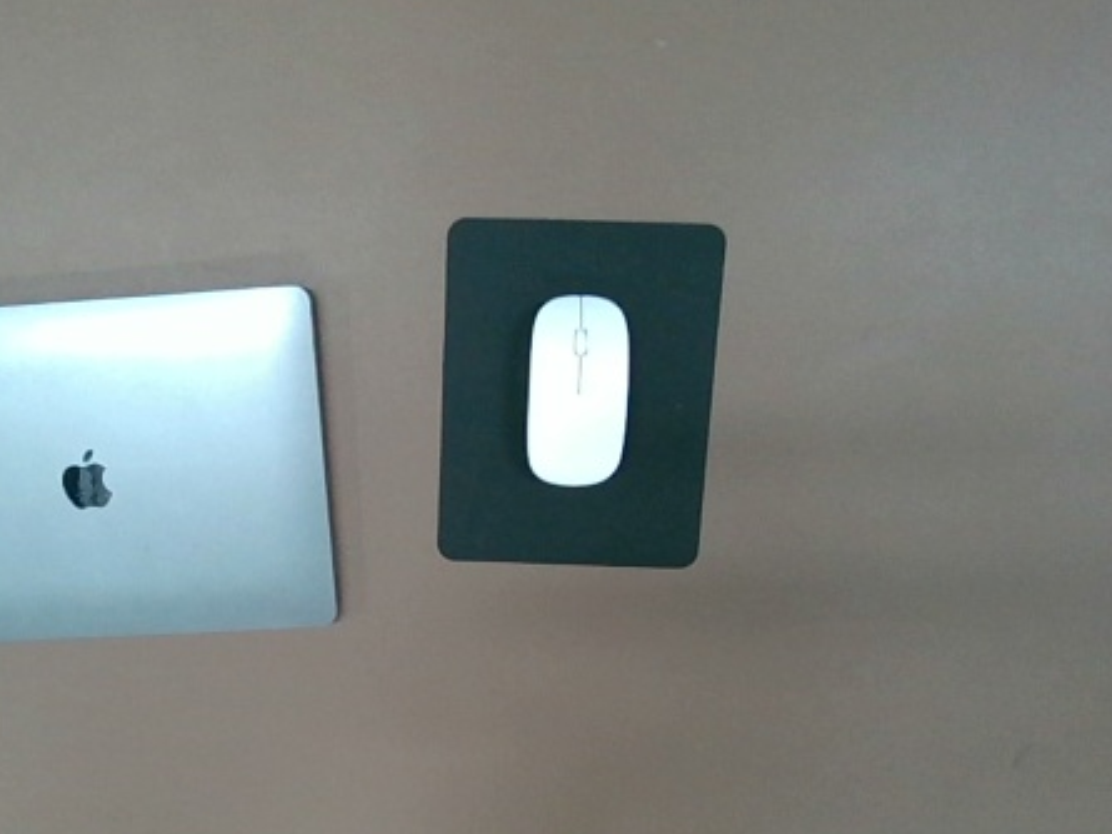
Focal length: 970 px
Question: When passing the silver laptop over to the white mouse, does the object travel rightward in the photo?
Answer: yes

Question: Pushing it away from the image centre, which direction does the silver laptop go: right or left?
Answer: left

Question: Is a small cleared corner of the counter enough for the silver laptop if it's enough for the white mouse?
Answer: no

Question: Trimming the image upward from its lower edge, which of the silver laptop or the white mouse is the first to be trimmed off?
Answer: the silver laptop

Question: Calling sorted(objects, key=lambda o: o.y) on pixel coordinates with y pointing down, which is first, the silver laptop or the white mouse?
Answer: the white mouse

